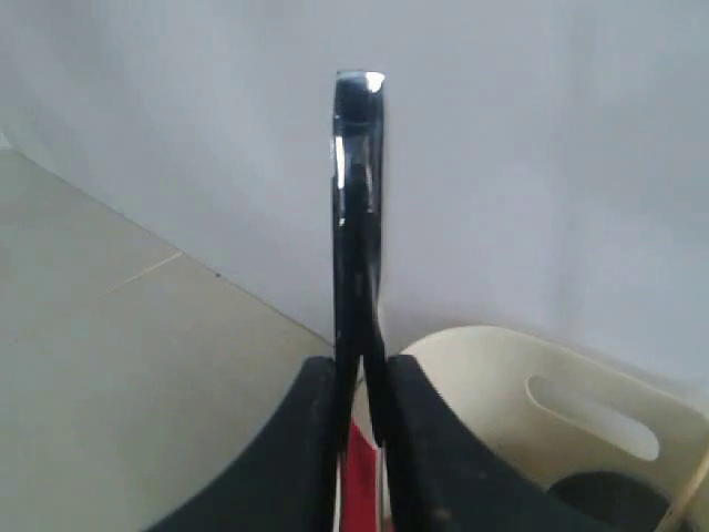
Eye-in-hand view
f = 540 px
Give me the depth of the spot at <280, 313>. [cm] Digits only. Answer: 64.9
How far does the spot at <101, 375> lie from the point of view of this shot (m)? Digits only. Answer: 0.621
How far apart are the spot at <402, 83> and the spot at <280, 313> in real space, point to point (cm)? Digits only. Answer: 39.8
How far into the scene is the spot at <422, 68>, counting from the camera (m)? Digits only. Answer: 0.291
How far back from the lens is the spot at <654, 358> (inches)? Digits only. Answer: 10.8
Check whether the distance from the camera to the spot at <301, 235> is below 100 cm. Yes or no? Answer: Yes.
